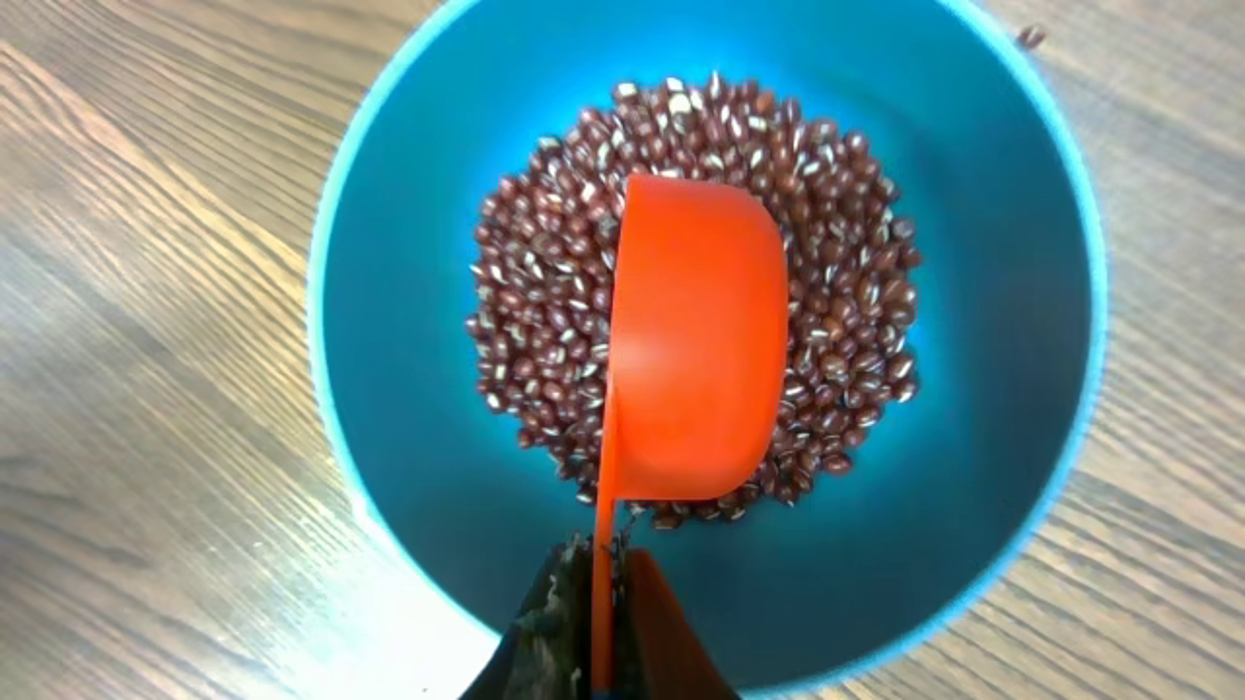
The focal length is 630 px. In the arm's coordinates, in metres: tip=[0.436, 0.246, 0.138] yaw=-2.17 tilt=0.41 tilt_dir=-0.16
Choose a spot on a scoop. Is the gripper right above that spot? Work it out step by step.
Scoop: at (697, 333)
Going straight down, the gripper lands at: (689, 421)
Offset right in the image ≈ 0.011 m
Offset up in the image ≈ 0.037 m
Image right, in the arm's axes = (cos(yaw), sin(yaw)) = (cos(-2.17), sin(-2.17)) = (-0.564, -0.826)
Image up, in the arm's axes = (-sin(yaw), cos(yaw)) = (0.826, -0.564)
Move = offset right × image right + offset up × image up = 0.011 × (-0.564, -0.826) + 0.037 × (0.826, -0.564) = (0.024, -0.030) m
New position = tip + move = (0.436, 0.246) + (0.024, -0.030) = (0.460, 0.216) m
Distance to move = √(0.024² + (-0.030)²) = 0.038 m
Lined up (within 0.02 m)? 0.038 ≥ 0.02, so no
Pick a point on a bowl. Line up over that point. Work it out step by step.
Bowl: at (814, 586)
Going straight down, the gripper lands at: (689, 421)
Offset right in the image ≈ 0.037 m
Offset up in the image ≈ -0.028 m
Image right, in the arm's axes = (cos(yaw), sin(yaw)) = (cos(-2.17), sin(-2.17)) = (-0.564, -0.826)
Image up, in the arm's axes = (-sin(yaw), cos(yaw)) = (0.826, -0.564)
Move = offset right × image right + offset up × image up = 0.037 × (-0.564, -0.826) + (-0.028) × (0.826, -0.564) = (-0.044, -0.015) m
New position = tip + move = (0.436, 0.246) + (-0.044, -0.015) = (0.392, 0.231) m
Distance to move = √((-0.044)² + (-0.015)²) = 0.046 m
Lined up before moving (within 0.02 m)? 0.046 ≥ 0.02, so no
